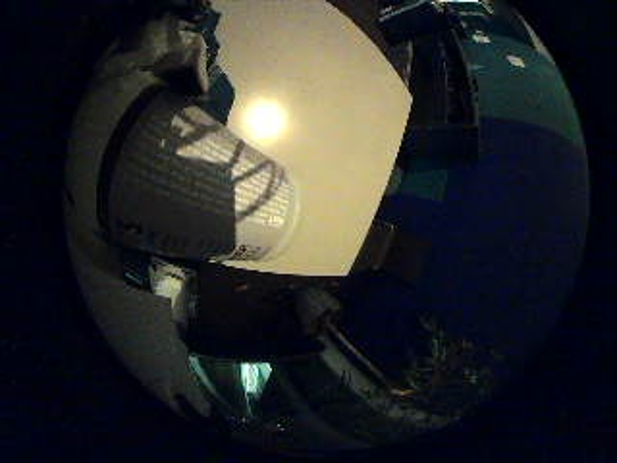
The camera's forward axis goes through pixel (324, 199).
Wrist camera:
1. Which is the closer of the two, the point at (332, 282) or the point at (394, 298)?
point at (394, 298)
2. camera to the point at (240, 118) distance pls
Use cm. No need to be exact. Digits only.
23
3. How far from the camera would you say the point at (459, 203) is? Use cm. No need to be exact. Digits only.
89
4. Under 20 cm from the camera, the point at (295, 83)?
no
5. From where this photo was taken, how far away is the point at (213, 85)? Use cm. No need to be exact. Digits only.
17
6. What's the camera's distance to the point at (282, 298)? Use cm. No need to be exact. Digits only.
139
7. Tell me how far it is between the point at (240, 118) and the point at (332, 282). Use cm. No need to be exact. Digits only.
202
